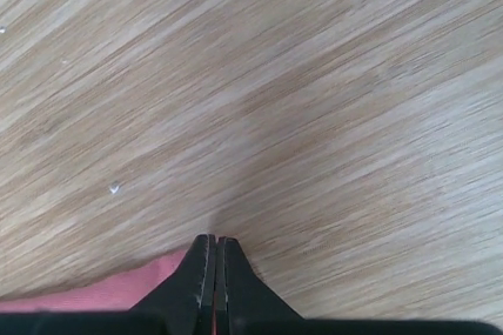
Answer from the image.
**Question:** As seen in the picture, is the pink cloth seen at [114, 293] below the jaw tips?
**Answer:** yes

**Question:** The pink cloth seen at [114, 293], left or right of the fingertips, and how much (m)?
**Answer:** 0.04 left

